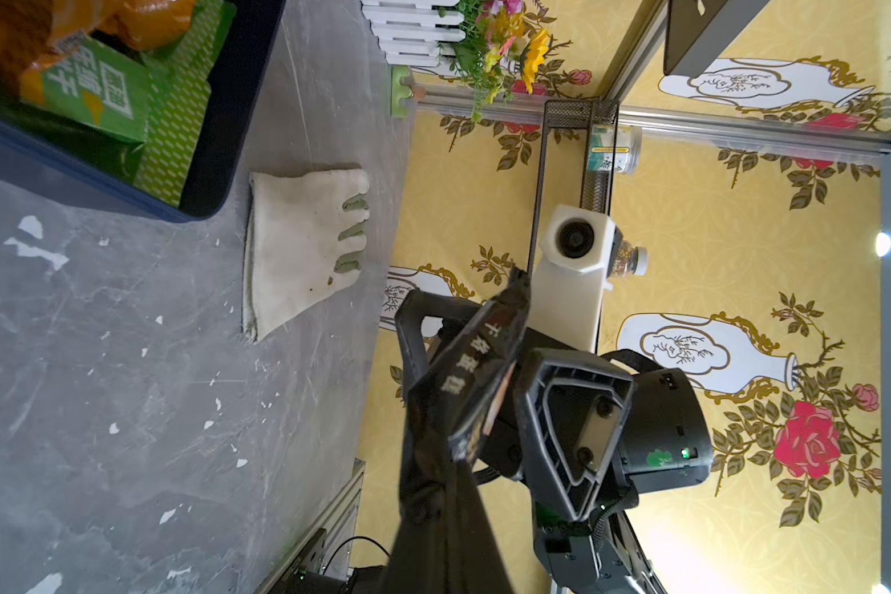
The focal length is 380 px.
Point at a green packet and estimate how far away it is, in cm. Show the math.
Pixel: (93, 89)
Opposite edges: (78, 122), (108, 47)
Span in pixels = √((108 - 78)² + (122 - 47)²) = 81 px
Actual span ≈ 3.2 cm
Distance = focal length · actual span / span in pixels = 380 · 3.2 / 81 = 15.0 cm
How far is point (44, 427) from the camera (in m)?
0.17
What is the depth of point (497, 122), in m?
0.84
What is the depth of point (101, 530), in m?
0.20
